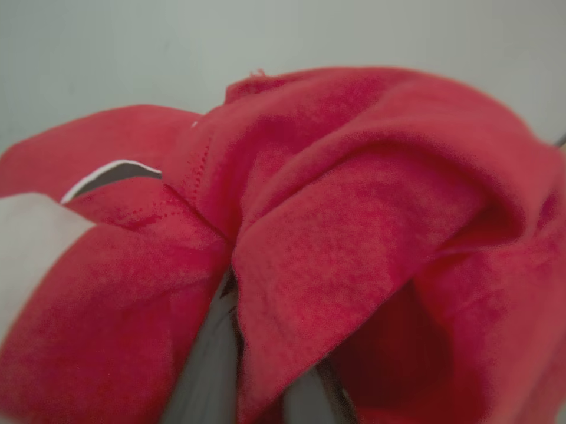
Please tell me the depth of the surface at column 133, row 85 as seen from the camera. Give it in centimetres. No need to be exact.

39 cm

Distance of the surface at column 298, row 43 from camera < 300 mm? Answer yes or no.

No

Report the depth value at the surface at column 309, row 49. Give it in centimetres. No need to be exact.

42 cm

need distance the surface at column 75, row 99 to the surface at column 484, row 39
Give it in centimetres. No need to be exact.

62 cm

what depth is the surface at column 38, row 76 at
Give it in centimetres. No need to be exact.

34 cm

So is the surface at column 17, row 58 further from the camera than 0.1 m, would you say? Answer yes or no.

Yes

